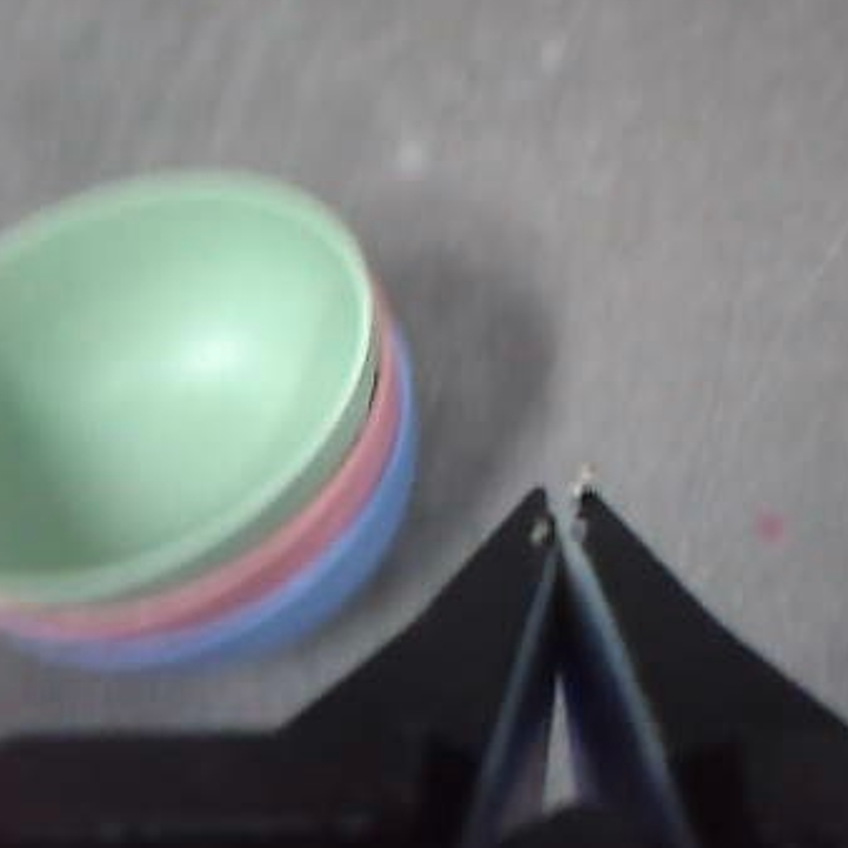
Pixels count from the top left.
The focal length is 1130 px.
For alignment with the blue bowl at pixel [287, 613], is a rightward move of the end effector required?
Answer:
No
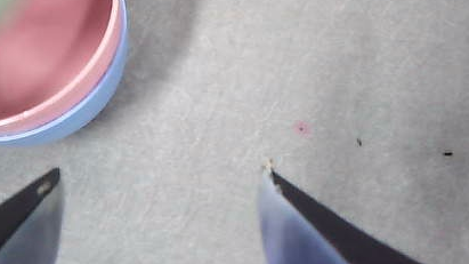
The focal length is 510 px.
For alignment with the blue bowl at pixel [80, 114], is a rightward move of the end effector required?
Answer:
No
